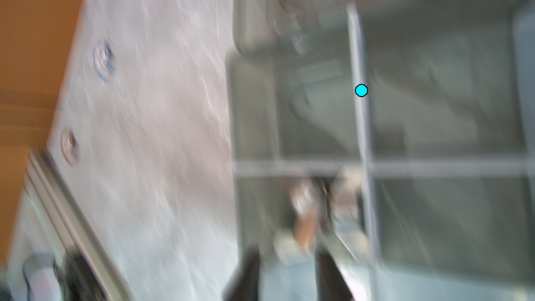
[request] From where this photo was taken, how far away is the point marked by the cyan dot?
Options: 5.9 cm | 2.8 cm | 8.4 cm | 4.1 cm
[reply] 8.4 cm
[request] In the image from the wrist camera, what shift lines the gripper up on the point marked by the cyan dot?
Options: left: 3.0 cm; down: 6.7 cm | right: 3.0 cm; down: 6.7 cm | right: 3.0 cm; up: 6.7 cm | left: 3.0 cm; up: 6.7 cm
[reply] right: 3.0 cm; up: 6.7 cm
